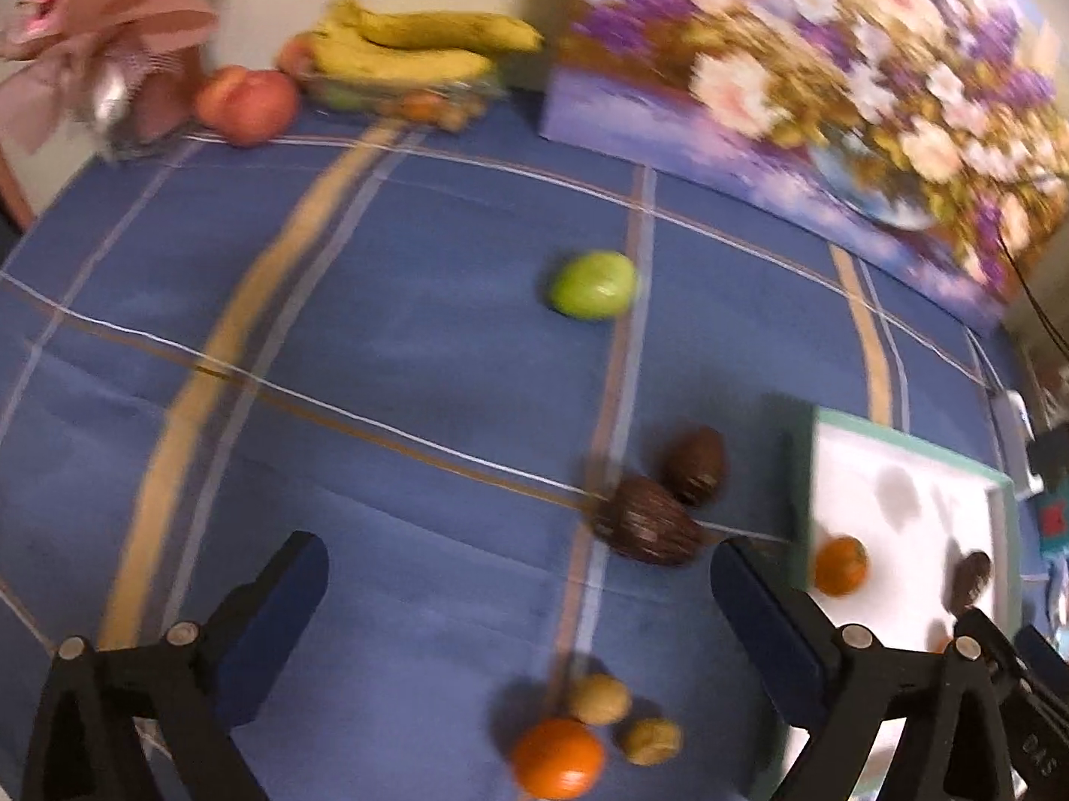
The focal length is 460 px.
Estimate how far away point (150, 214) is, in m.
0.28
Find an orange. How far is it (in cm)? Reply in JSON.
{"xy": [844, 561], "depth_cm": 18.7}
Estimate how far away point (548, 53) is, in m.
0.36
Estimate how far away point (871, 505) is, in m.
0.23
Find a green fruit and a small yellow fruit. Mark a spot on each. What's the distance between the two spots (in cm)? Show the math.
Green fruit: at (597, 286), depth ≈ 24.7 cm
Small yellow fruit: at (602, 700), depth ≈ 16.1 cm
Gap in the image plane ≈ 18.9 cm
Depth gap = 24.7 − 16.1 = 8.6 cm
Total distance = √(gap in the image plane² + depth gap²) = √(18.9² + 8.6²) = 20.8 cm
